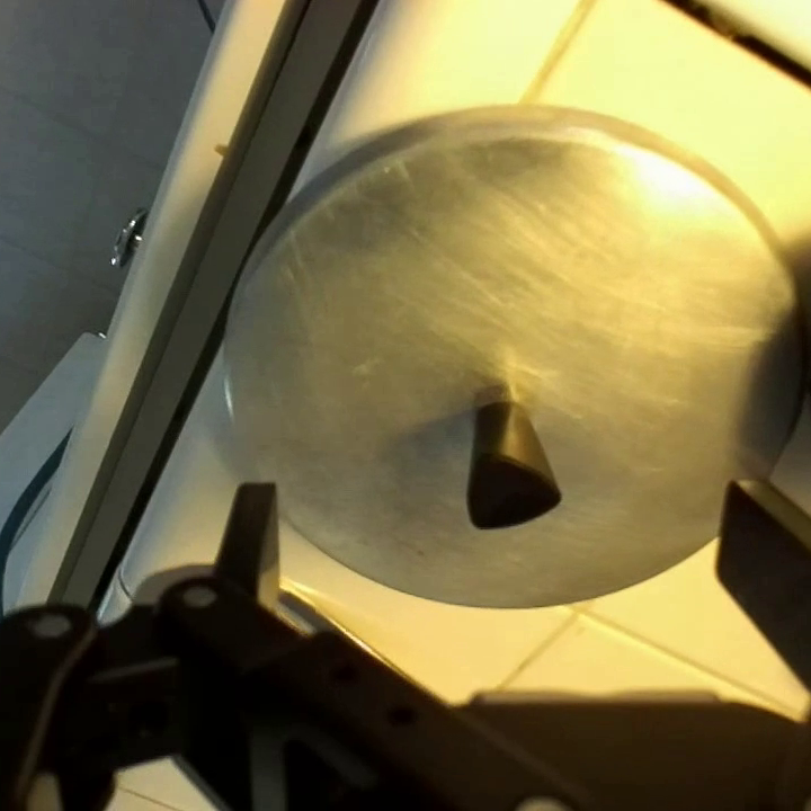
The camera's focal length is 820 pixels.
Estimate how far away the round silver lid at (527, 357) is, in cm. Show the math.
Actual size ≈ 14.7 cm
Endpoints: (224, 357), (801, 357)
Size in pixels = 801 - 224 = 577 px
Distance = focal length · actual size / size in pixels = 820 · 14.7 / 577 = 20.9 cm
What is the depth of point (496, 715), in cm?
9.6
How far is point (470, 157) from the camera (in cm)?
18.7
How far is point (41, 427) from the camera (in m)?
1.07
